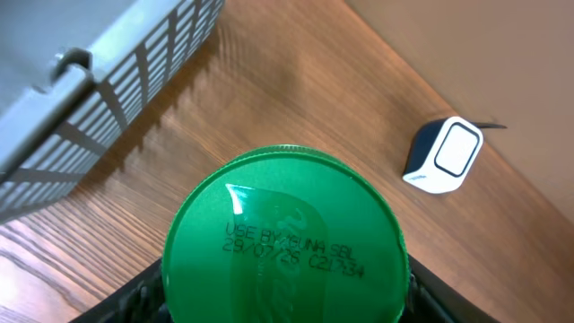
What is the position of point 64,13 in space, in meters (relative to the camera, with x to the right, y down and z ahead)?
(-0.276, -0.183, 0.355)

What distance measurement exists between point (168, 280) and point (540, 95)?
2.025ft

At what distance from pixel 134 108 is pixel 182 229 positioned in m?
0.28

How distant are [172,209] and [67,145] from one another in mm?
225

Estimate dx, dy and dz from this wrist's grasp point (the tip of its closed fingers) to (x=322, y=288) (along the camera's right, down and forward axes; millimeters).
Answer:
(10, -1, -19)

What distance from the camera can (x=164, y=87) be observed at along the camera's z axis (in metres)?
0.41

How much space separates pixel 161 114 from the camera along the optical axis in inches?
15.96

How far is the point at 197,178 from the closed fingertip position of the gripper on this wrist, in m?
0.34

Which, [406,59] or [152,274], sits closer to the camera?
[152,274]

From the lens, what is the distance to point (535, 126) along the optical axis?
20.89 inches

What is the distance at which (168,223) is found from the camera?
0.39m

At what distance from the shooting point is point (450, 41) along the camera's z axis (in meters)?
0.49

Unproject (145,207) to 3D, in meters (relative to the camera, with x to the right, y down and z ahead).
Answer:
(-0.188, 0.060, 0.384)

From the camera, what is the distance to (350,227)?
7.5 cm

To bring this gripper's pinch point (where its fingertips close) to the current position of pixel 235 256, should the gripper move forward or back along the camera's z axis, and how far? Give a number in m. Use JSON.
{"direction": "back", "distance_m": 0.020}

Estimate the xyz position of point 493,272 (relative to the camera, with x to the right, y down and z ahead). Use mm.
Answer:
(420, 224, 587)

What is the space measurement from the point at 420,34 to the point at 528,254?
53.1 centimetres

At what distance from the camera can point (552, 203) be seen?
0.67m

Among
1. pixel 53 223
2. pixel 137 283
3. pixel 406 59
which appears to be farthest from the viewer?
pixel 406 59

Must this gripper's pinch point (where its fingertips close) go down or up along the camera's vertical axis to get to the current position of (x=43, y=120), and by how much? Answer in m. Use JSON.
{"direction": "up", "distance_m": 0.052}

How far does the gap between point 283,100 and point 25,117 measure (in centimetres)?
37.5

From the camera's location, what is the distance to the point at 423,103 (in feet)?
1.89

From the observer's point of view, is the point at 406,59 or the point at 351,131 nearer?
the point at 351,131

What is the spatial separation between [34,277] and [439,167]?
1.912 feet

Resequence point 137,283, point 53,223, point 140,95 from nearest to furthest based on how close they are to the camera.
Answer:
1. point 137,283
2. point 140,95
3. point 53,223

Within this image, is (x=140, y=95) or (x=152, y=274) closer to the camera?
(x=152, y=274)

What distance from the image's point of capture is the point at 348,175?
7.5cm
